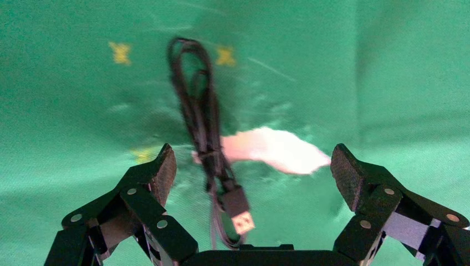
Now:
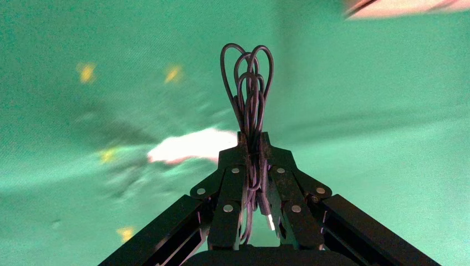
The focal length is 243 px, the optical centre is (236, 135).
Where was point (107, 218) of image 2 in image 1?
hidden
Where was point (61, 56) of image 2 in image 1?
[90, 31]
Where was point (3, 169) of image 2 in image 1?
[26, 168]
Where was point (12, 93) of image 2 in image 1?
[33, 77]
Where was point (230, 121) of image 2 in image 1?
[293, 116]
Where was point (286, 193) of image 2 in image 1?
on the gripper
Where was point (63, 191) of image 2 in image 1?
[93, 195]
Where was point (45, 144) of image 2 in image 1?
[71, 140]
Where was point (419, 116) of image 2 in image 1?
out of view
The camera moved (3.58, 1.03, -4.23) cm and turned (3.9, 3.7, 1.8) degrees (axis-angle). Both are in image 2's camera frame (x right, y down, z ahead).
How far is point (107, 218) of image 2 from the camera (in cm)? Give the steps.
In image 1: hidden, so can't triangulate
Depth by eye ~ 21.4 cm
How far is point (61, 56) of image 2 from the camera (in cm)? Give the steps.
In image 1: (90, 31)
Lens distortion: small
With the camera's turn undone = (90, 31) rotated by (-3.9, -3.7, -1.8) degrees = (69, 51)
Disparity in x = 69 - 61 = 8 px, too small to triangulate
Depth by eye ~ 19.4 cm
